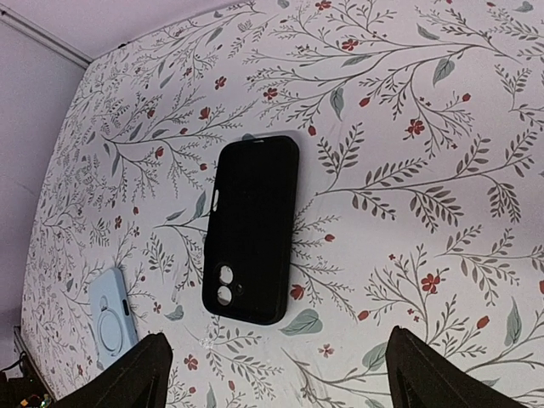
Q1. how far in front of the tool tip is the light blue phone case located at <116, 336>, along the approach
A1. 12.2 centimeters

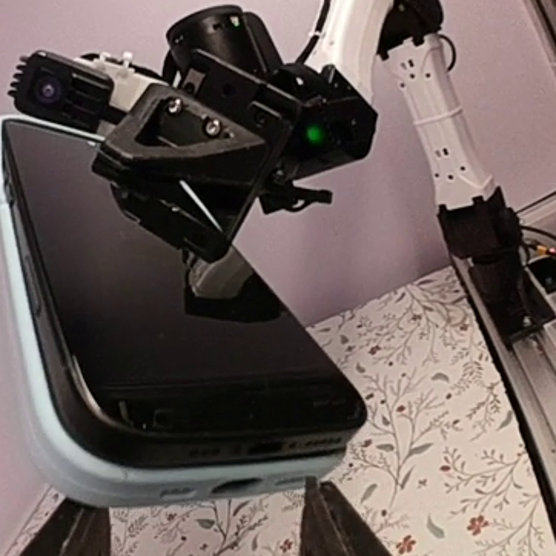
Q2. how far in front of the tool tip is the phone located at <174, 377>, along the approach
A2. 1.1 centimeters

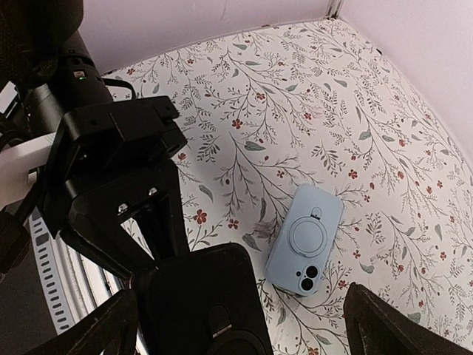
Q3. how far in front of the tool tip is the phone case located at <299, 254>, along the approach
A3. 17.7 centimeters

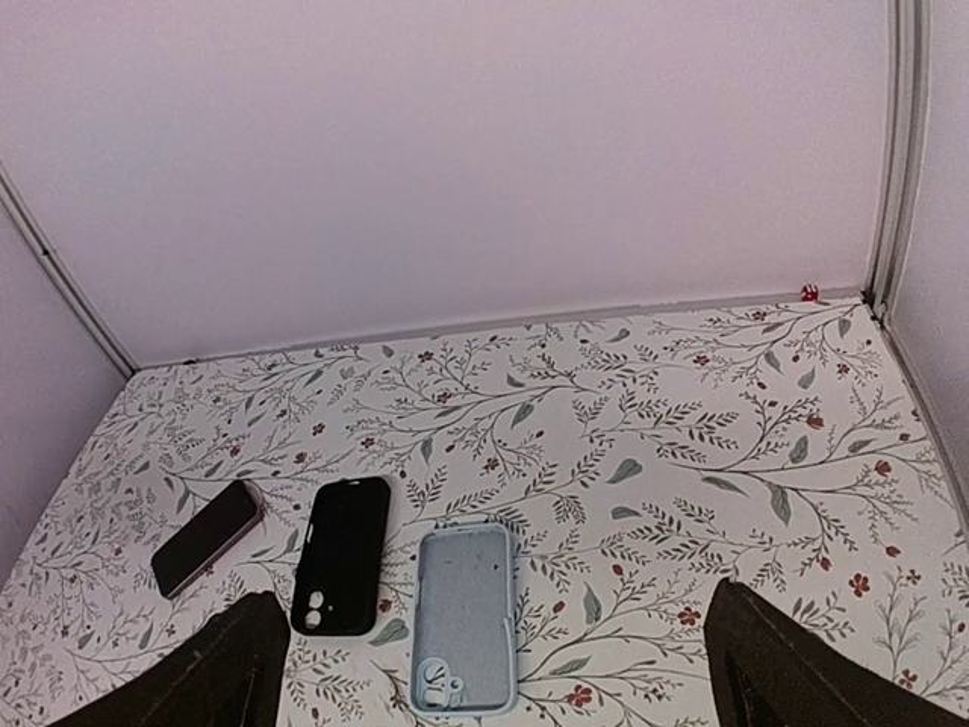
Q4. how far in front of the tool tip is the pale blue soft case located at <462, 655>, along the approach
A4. 14.4 centimeters

